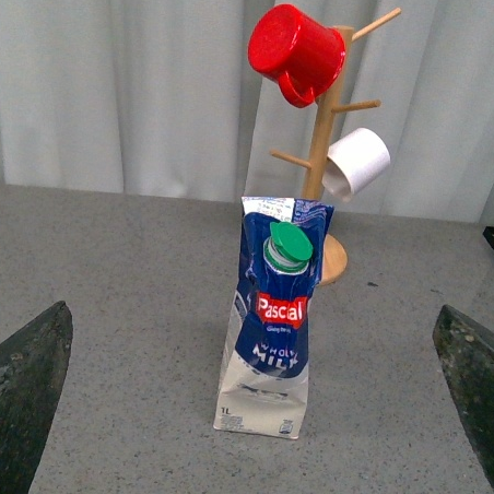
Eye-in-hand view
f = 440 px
In the plane normal to the approach direction, the tool must move to align with the cup near (x=296, y=51) by 2.7 inches right and 0.8 inches up.
